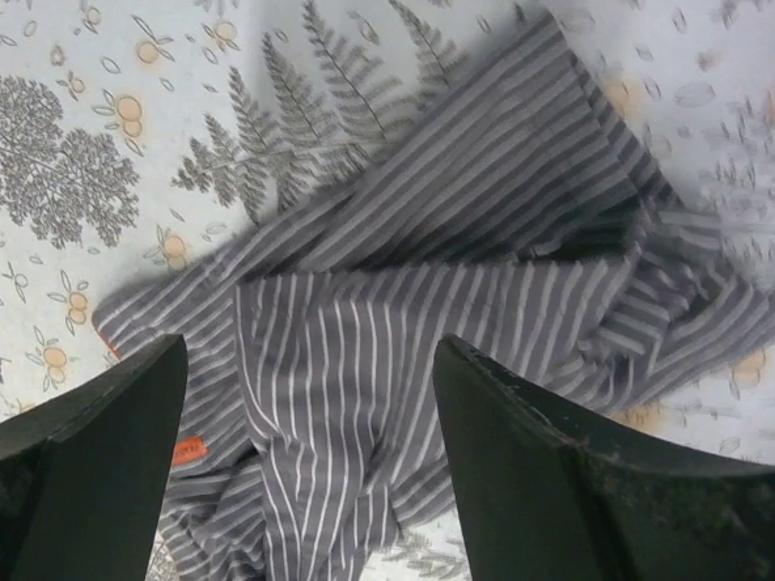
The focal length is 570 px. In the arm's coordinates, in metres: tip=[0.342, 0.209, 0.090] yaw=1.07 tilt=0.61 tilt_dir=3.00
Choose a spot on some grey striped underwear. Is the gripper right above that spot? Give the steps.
Grey striped underwear: pixel (495, 241)
Where the gripper would land: (353, 269)
Offset right in the picture ≈ 0.051 m
Offset up in the picture ≈ 0.009 m
Picture right, in the arm's axes = (cos(yaw), sin(yaw)) = (cos(1.07), sin(1.07)) = (0.480, 0.877)
Picture up, in the arm's axes = (-sin(yaw), cos(yaw)) = (-0.877, 0.480)
Move = offset right × picture right + offset up × picture up = 0.051 × (0.480, 0.877) + 0.009 × (-0.877, 0.480) = (0.017, 0.049) m
New position = tip + move = (0.342, 0.209) + (0.017, 0.049) = (0.359, 0.258) m
Length of the move = √(0.017² + 0.049²) = 0.052 m
Lined up (within 0.02 m)? 0.052 ≥ 0.02, so no
